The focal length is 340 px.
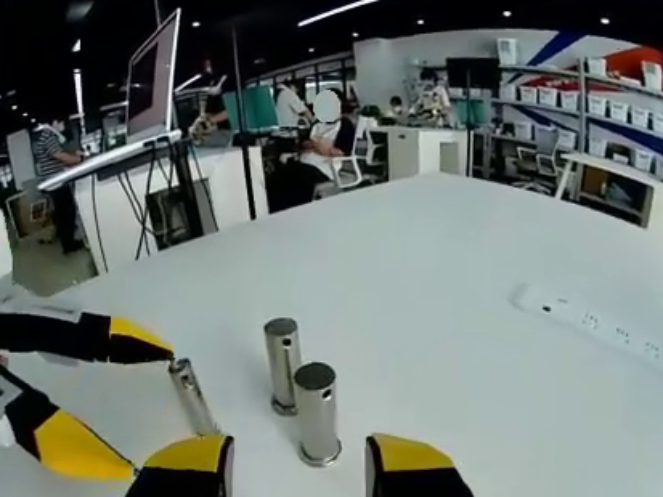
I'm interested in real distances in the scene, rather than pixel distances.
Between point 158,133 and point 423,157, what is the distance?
314.9 centimetres

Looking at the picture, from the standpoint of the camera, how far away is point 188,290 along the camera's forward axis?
0.36m

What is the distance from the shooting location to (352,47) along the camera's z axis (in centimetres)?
548.3

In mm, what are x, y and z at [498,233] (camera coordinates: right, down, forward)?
(272, -31, 507)

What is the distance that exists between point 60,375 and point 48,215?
4370mm

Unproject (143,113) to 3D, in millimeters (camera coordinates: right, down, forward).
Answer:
(-375, -297, 592)

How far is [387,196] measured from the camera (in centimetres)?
71.5

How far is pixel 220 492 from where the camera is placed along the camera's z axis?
0.213 ft

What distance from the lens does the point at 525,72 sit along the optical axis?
410.1 cm

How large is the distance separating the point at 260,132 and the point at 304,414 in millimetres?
1723

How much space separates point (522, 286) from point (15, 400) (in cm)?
44.2

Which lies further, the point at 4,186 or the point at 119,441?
the point at 4,186

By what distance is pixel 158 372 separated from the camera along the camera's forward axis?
0.23 metres

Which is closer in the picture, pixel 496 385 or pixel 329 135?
pixel 496 385

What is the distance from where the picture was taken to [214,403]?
209 millimetres

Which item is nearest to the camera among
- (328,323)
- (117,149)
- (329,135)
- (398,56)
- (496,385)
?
(496,385)

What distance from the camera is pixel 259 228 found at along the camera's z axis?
550mm

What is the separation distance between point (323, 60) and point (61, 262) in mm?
5199

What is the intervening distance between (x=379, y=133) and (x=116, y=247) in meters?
2.98

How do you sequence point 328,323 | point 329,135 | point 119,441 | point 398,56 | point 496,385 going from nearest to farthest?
point 119,441
point 496,385
point 328,323
point 329,135
point 398,56

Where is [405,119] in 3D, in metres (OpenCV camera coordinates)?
(1.081, -1.835, 4.526)

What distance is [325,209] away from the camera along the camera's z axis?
25.24 inches
